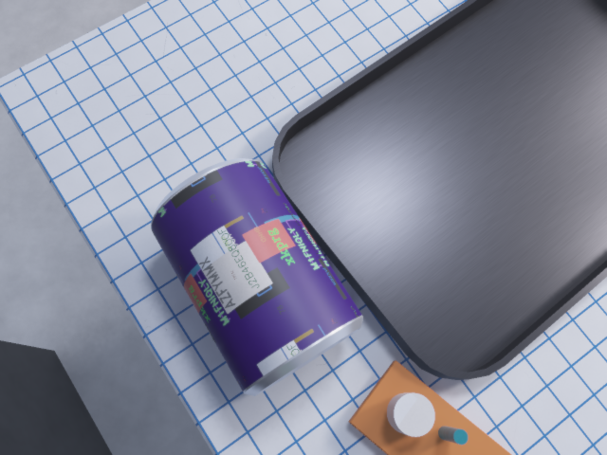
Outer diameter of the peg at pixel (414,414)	0.9in
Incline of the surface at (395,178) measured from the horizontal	0°
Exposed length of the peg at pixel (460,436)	1.1in
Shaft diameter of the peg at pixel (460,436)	0.3in
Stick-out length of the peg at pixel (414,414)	0.8in
